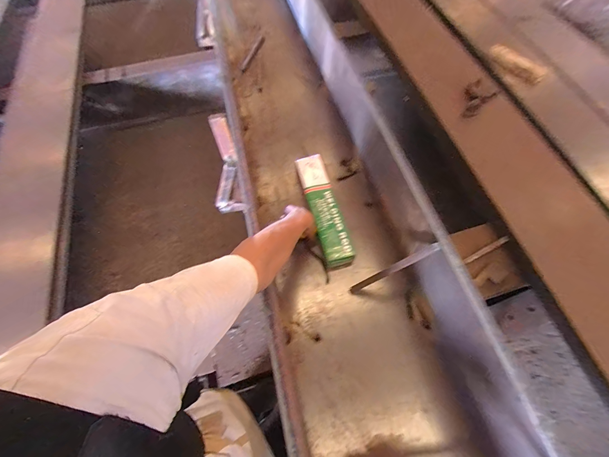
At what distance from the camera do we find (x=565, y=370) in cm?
140.3

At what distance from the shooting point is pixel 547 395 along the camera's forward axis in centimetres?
143.8

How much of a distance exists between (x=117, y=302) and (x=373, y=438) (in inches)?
24.18

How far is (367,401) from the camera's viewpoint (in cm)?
62.0

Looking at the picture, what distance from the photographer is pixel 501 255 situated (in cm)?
121.2

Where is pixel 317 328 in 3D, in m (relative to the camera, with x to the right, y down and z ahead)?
(0.034, 0.254, 0.695)

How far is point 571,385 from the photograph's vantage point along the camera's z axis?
1.382m

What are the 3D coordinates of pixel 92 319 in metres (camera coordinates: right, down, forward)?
(-0.157, 0.068, 0.204)

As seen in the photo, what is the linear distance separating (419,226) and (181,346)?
535 mm

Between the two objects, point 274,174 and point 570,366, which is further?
point 570,366

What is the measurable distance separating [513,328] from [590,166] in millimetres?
944

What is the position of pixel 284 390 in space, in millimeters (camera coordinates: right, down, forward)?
(-32, 264, 447)

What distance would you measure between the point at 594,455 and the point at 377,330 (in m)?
1.466

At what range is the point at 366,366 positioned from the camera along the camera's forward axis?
651mm

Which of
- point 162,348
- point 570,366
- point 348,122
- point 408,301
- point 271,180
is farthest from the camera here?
point 570,366

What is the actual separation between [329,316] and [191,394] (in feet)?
1.167

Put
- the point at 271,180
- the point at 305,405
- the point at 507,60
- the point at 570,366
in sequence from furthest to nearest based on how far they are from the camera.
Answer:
the point at 507,60 → the point at 570,366 → the point at 271,180 → the point at 305,405

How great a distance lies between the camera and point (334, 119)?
1.077 meters

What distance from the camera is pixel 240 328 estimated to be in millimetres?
1155

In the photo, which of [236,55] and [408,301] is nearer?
[408,301]

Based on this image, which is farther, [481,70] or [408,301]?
[481,70]

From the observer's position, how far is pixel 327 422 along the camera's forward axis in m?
0.606

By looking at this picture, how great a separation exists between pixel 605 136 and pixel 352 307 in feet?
5.874
